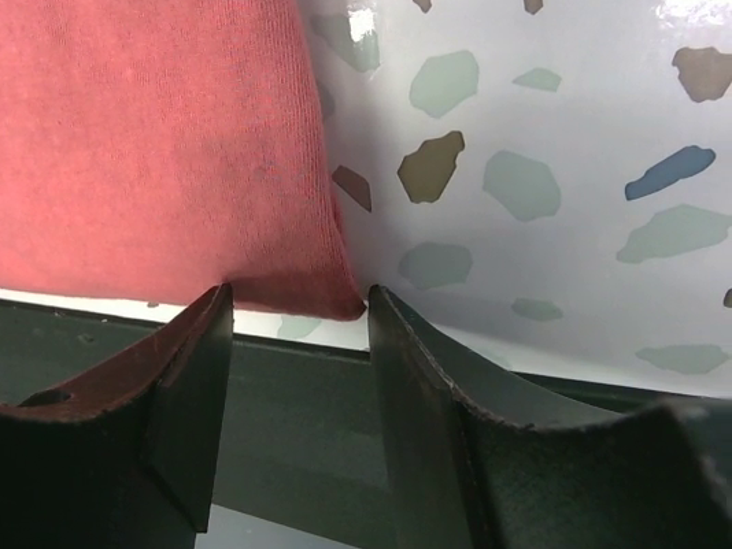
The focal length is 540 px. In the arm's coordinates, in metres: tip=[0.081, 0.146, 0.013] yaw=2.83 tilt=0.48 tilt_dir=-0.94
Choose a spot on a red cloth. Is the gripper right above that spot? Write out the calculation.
Red cloth: pixel (88, 112)
Where the gripper would land: (299, 299)
Offset right in the image ≈ -0.060 m
Offset up in the image ≈ 0.045 m
Image right, in the arm's axes = (cos(yaw), sin(yaw)) = (cos(2.83), sin(2.83)) = (-0.952, 0.307)
Image up, in the arm's axes = (-sin(yaw), cos(yaw)) = (-0.307, -0.952)
Move = offset right × image right + offset up × image up = -0.060 × (-0.952, 0.307) + 0.045 × (-0.307, -0.952) = (0.043, -0.061) m
Target = tip + move = (0.081, 0.146) + (0.043, -0.061) = (0.124, 0.085) m
Length of the move = √(0.043² + (-0.061)²) = 0.075 m
Lined up (within 0.02 m)? 0.075 ≥ 0.02, so no
